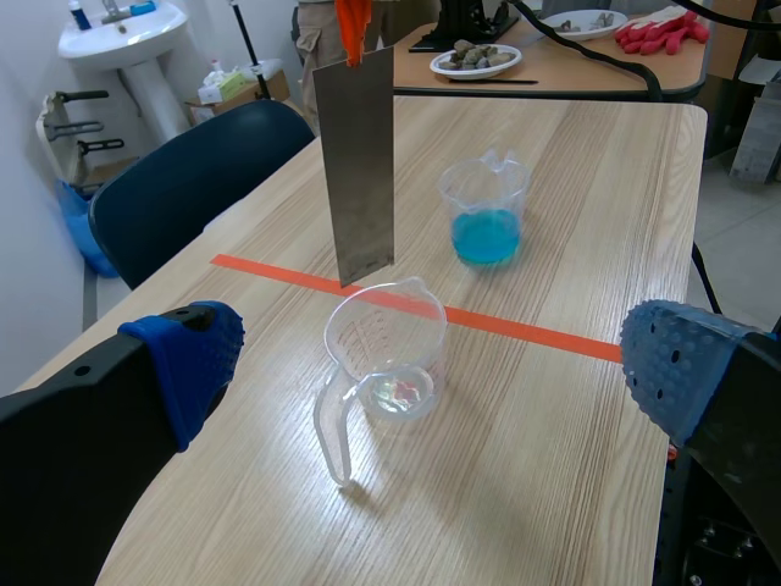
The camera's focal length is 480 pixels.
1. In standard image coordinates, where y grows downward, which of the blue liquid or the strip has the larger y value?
the strip
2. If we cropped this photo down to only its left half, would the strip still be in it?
no
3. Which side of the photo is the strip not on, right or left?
left
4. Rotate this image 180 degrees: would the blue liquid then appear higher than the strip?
no
